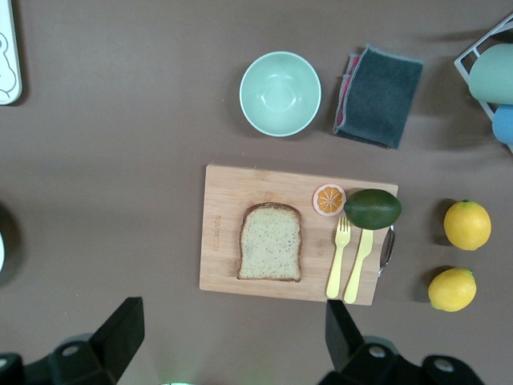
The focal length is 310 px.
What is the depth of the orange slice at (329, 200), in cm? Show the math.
True size ≈ 5.6 cm
Edge pixels: (329, 184), (329, 216)
Size in the image = 216 - 184 = 32 px
Depth = focal length · true size / size in the image = 310 · 5.6 / 32 = 54.2 cm
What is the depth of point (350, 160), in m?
0.529
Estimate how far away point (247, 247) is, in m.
0.540
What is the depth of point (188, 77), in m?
0.499
